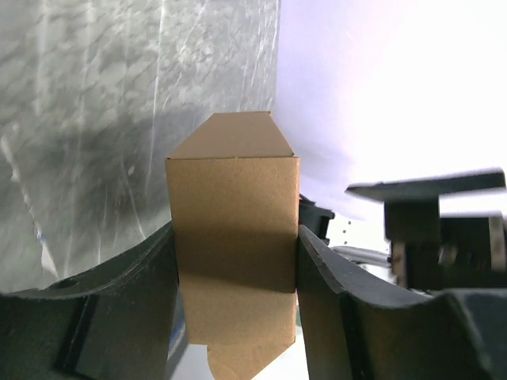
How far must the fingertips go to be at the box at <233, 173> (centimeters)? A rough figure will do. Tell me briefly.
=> The box lies roughly 4 cm from the fingertips.
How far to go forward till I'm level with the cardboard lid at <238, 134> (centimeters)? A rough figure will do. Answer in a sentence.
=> Only counting the approach direction, the cardboard lid at <238, 134> is forward of the fingertip plane by 4 cm.
